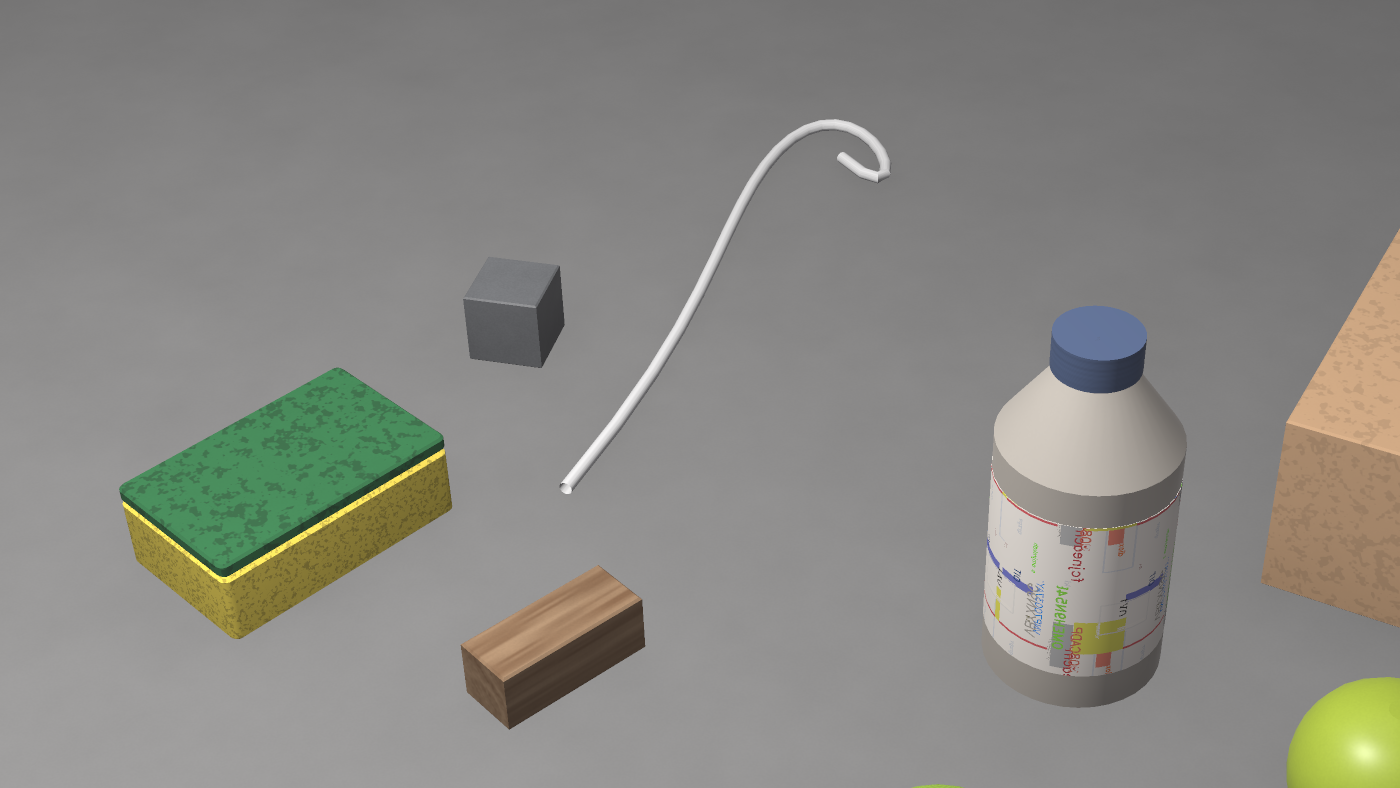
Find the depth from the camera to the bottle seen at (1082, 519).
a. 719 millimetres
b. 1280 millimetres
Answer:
a
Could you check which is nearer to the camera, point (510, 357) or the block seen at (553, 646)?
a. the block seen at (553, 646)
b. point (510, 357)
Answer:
a
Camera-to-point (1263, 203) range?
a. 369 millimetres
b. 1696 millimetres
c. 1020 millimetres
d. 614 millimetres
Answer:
c
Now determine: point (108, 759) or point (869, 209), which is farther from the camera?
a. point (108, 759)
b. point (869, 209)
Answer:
b
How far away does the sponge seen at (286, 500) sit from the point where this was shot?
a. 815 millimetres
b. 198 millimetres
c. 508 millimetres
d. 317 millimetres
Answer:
a
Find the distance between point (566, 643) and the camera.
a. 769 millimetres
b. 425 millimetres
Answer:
a
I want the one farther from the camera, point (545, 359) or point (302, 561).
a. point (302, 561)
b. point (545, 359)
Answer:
b
